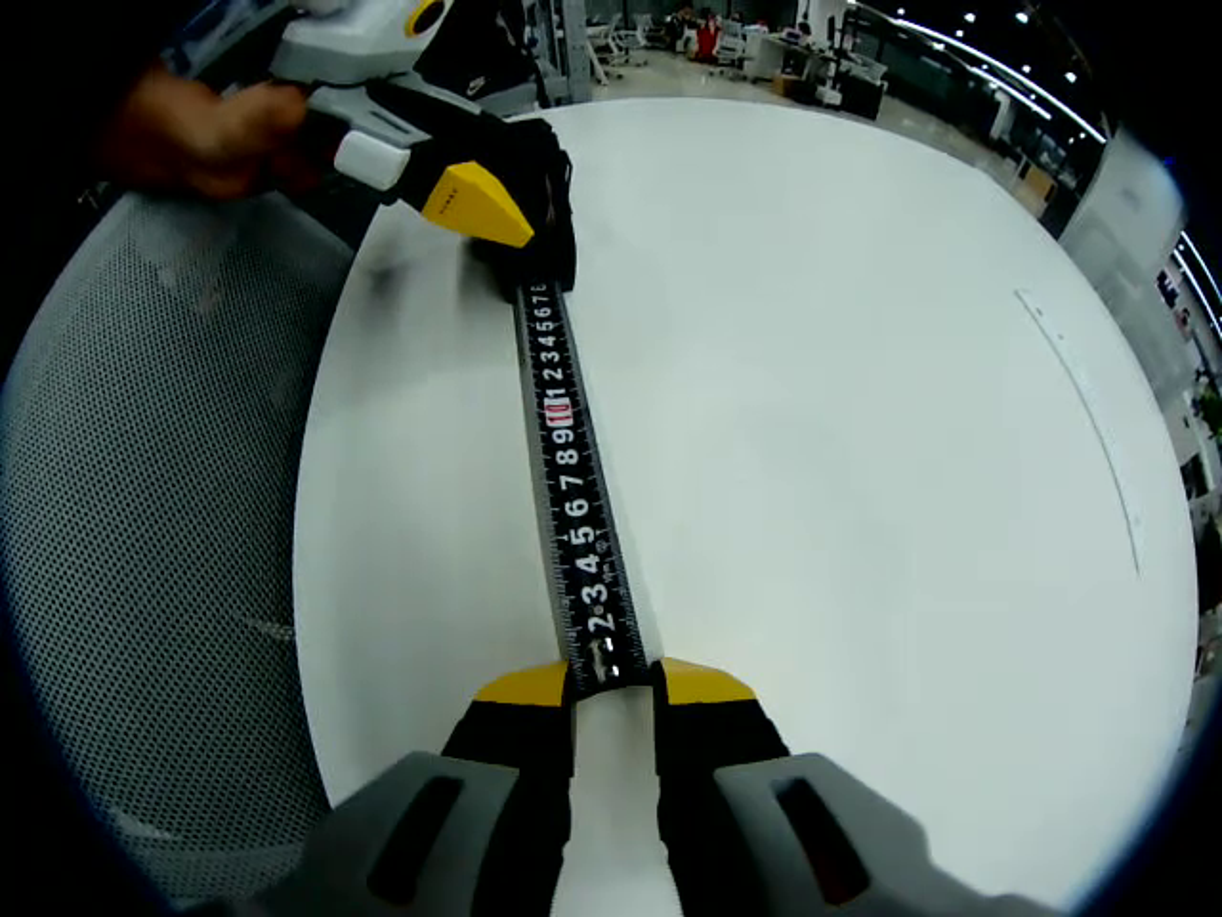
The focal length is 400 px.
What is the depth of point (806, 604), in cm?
13.4
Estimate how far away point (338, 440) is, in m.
0.172
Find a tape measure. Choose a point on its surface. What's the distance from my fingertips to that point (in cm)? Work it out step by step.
Where the fingertips would meet: at (628, 656), depth ≈ 12.5 cm
Tape measure: at (587, 577), depth ≈ 12.6 cm
Ahead = object depth - fingertip depth = 12.6 - 12.5 = 0.1 cm
Right of the fingertips ≈ -1.3 cm
Down from the fingertips ≈ -2.8 cm
Total distance = √(ahead² + right² + down²) = √(0.1² + (-1.3)² + (-2.8)²) = 3.1 cm
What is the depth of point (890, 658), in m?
0.122
